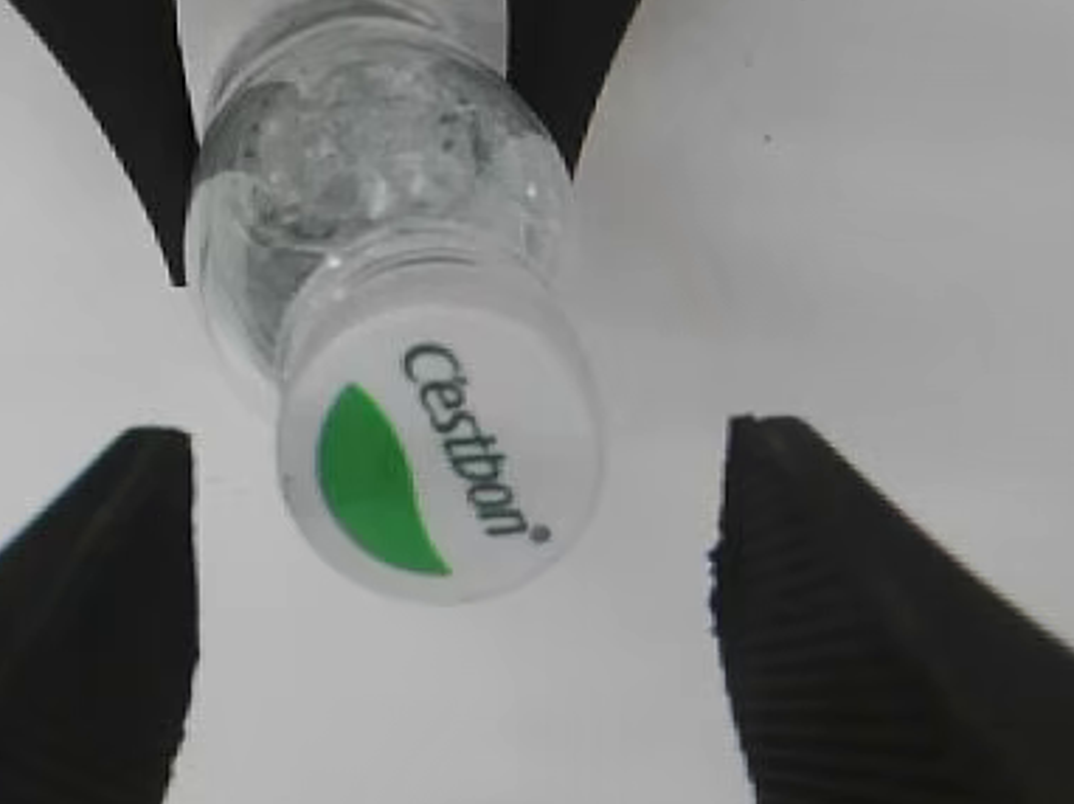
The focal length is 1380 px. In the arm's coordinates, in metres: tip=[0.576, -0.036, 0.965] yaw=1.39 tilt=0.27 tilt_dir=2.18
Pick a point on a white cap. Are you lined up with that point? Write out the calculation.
White cap: pixel (434, 445)
Spot straight below the gripper: (449, 489)
Error right in the picture ≈ -0.001 m
Error up in the picture ≈ 0.005 m
Picture right, in the arm's axes = (cos(yaw), sin(yaw)) = (cos(1.39), sin(1.39)) = (0.180, 0.984)
Picture up, in the arm's axes = (-sin(yaw), cos(yaw)) = (-0.984, 0.180)
Move = error right × picture right + error up × picture up = -0.001 × (0.180, 0.984) + 0.005 × (-0.984, 0.180) = (-0.005, 0.000) m
New position = tip + move = (0.576, -0.036) + (-0.005, 0.000) = (0.571, -0.036) m
Distance to move = √((-0.005)² + 0.000²) = 0.005 m
Lined up (within 0.02 m)? 0.005 < 0.02, so yes
